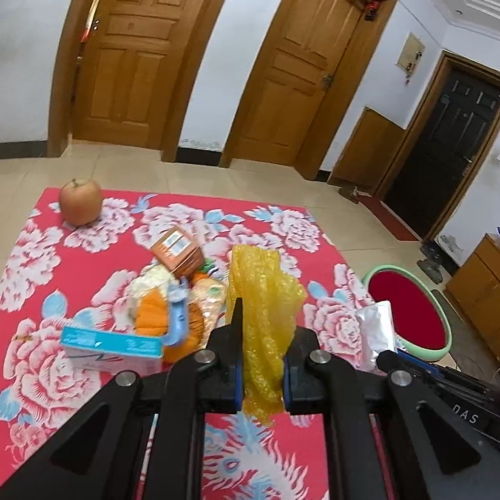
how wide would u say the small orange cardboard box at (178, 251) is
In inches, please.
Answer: Something like 2.2 in.
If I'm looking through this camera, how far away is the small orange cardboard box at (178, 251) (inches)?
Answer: Looks like 10.8 in.
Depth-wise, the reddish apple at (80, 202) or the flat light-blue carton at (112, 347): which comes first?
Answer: The nearer one is the flat light-blue carton.
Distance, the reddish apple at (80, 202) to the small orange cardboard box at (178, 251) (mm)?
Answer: Approximately 166 mm.
